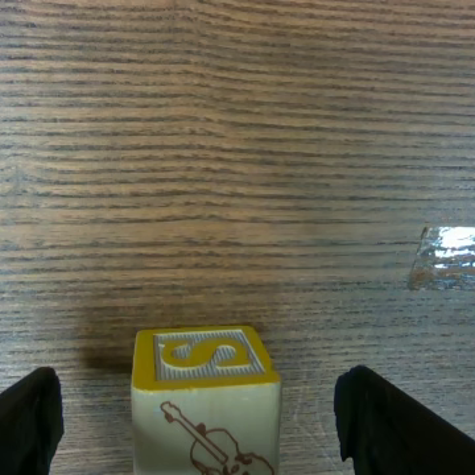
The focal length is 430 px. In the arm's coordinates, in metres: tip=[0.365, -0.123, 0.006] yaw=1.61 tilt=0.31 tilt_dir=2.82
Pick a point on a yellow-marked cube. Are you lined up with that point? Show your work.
Yellow-marked cube: pixel (207, 384)
Spot straight below the gripper: (201, 389)
Offset right in the image: about 0.000 m
Offset up in the image: about 0.006 m
Image right, in the arm's axes = (cos(yaw), sin(yaw)) = (cos(1.61), sin(1.61)) = (-0.039, 0.999)
Image up, in the arm's axes = (-sin(yaw), cos(yaw)) = (-0.999, -0.039)
Move = offset right * image right + offset up * image up = 0.000 * (-0.039, 0.999) + 0.006 * (-0.999, -0.039) = (-0.006, 0.000) m
New position = tip + move = (0.365, -0.123) + (-0.006, 0.000) = (0.359, -0.123) m
Length of the move = sqrt((-0.006)^2 + 0.000^2) = 0.006 m
Lined up (within 0.02 m)? 0.006 < 0.02, so yes
